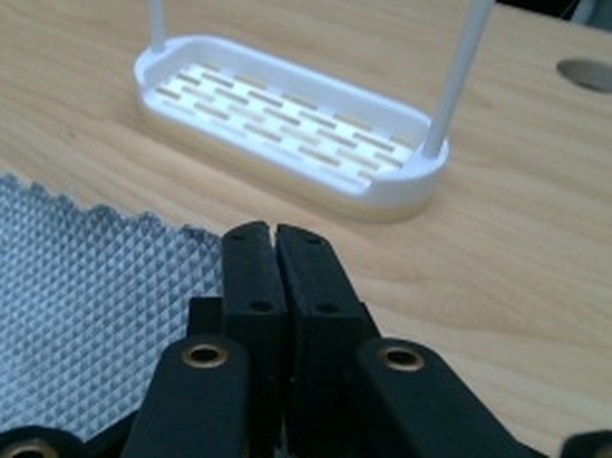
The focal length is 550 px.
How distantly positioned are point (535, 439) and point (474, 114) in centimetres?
20.6

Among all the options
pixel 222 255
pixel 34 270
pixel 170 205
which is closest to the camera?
pixel 222 255

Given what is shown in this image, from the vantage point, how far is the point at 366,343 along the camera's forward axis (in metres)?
0.075

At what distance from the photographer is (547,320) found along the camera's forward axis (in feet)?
0.731

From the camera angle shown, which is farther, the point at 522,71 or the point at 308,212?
the point at 522,71

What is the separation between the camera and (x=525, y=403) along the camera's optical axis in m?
0.193

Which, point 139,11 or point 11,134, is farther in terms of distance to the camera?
point 139,11

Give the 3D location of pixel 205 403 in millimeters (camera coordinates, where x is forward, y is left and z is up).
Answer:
(61, 11, -20)

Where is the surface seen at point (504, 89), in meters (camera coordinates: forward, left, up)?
(0.369, -0.123, 0.087)

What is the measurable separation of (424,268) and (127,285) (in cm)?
14.9

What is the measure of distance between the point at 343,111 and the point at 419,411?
0.243 metres

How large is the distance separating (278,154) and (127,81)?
0.413 feet

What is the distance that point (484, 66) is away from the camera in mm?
388

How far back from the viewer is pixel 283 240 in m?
0.102

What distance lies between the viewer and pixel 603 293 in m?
0.239

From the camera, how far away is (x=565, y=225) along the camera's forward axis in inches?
10.60

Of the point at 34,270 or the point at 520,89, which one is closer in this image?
the point at 34,270

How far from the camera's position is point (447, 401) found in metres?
0.065

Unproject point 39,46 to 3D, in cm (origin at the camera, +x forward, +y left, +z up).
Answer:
(34.0, 17.4, 12.0)

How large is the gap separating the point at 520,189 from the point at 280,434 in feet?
0.775

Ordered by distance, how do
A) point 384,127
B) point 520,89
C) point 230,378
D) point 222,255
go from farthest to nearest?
point 520,89
point 384,127
point 222,255
point 230,378

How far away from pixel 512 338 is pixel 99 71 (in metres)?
0.267

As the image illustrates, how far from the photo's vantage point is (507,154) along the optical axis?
1.014ft
